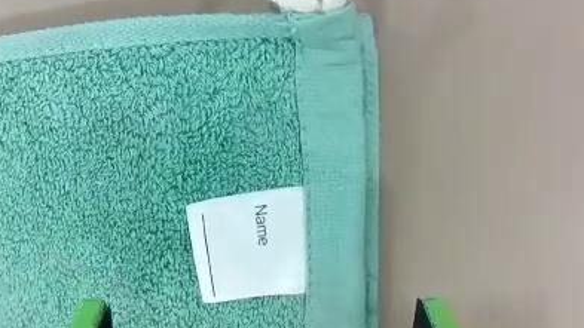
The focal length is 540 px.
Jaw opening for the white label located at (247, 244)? About 0.032 m.
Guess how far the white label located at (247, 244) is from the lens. About 0.149 m.
